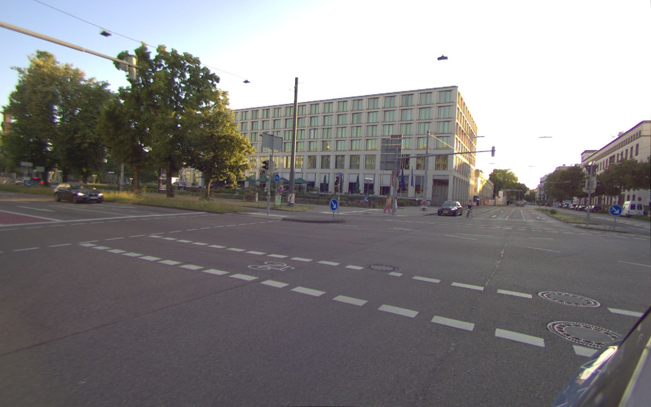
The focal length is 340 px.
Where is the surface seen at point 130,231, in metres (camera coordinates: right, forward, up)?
(-6.57, 11.59, -1.04)

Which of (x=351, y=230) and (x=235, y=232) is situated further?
(x=351, y=230)

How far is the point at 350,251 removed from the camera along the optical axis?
8680mm

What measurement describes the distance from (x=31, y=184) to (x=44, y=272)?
4309 centimetres

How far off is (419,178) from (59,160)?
2526 inches

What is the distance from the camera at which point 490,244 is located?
36.4 feet

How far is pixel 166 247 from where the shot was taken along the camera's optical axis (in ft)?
28.4

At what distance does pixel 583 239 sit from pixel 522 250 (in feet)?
19.5

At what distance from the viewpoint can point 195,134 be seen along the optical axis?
31.3 meters

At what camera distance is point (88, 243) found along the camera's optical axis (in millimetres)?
9138

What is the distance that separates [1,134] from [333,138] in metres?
59.5

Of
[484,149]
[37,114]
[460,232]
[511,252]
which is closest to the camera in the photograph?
[511,252]

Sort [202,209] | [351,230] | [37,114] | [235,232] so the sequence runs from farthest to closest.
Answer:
[37,114] → [202,209] → [351,230] → [235,232]

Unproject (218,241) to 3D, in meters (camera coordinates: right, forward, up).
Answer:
(-2.98, 9.82, -1.18)

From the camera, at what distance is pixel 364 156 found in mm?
74764

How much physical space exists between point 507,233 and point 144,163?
39.8 metres

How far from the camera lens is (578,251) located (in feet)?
33.1

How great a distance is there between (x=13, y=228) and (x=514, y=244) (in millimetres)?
16848

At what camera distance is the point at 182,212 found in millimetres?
19580

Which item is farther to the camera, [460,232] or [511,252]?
[460,232]

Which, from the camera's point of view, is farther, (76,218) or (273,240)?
(76,218)

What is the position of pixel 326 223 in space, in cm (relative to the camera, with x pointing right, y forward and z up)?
(25, 1645, -111)

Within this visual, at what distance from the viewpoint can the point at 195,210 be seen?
21.0 m
